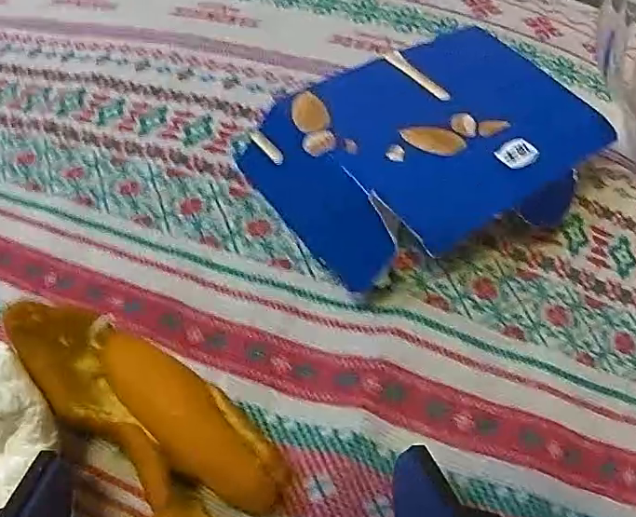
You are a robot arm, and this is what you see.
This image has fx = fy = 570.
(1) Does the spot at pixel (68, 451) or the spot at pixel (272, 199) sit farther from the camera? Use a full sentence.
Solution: Between the spot at pixel (272, 199) and the spot at pixel (68, 451), the one that lies farther from the camera is the spot at pixel (272, 199).
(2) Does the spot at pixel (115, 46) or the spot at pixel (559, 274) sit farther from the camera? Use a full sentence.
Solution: Between the spot at pixel (559, 274) and the spot at pixel (115, 46), the one that lies farther from the camera is the spot at pixel (115, 46).
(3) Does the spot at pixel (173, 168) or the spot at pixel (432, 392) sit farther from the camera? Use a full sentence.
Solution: Between the spot at pixel (432, 392) and the spot at pixel (173, 168), the one that lies farther from the camera is the spot at pixel (173, 168).
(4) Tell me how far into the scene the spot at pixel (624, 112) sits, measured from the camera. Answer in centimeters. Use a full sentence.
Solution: Along the camera's viewing axis, the spot at pixel (624, 112) is 19.8 centimetres out.
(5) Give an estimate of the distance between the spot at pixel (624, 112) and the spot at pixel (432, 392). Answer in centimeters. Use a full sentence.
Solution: The estimated distance from the spot at pixel (432, 392) to the spot at pixel (624, 112) is 14.6 centimetres.
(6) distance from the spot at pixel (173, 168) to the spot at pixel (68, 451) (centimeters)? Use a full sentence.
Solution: The actual distance between the spot at pixel (173, 168) and the spot at pixel (68, 451) is close to 9.4 centimetres.
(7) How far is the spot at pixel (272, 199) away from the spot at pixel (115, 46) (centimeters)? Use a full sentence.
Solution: The Euclidean distance from the spot at pixel (272, 199) to the spot at pixel (115, 46) measures 11.1 centimetres.
